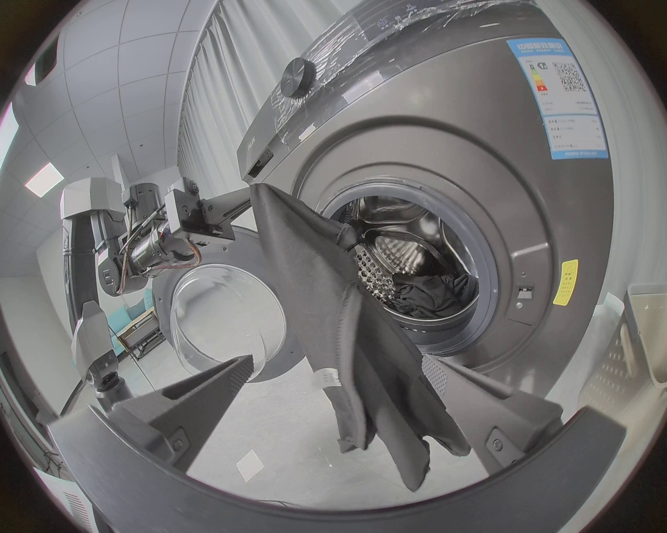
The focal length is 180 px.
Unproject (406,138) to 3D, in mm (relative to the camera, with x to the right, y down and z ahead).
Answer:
(76, -134, 159)

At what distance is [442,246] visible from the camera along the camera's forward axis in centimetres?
45.9

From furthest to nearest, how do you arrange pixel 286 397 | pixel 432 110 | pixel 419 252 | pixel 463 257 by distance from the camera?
pixel 286 397, pixel 419 252, pixel 463 257, pixel 432 110

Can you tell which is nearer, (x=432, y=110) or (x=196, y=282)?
(x=432, y=110)

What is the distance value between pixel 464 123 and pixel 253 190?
219 millimetres

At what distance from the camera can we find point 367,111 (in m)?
0.16

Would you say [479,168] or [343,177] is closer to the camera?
[479,168]

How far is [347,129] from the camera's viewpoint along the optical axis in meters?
0.19

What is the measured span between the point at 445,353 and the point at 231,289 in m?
0.43

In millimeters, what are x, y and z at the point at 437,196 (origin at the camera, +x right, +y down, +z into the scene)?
(109, -74, 170)

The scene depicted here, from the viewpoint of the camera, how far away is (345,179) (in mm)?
243

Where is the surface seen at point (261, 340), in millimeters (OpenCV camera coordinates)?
(-173, 176, 391)

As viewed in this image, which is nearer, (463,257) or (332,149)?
(332,149)

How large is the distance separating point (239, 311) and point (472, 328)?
0.43 metres

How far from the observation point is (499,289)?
165mm

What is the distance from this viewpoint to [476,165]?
0.421ft

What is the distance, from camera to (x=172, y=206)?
13.9 centimetres

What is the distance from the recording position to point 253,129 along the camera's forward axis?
29.4 cm

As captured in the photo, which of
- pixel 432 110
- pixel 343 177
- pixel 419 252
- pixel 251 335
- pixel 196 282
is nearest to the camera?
pixel 432 110

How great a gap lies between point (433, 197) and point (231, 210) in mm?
222

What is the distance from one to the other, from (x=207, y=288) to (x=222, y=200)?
0.23 metres

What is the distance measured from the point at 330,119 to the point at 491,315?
0.32 m

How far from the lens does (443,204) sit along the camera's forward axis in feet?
0.56
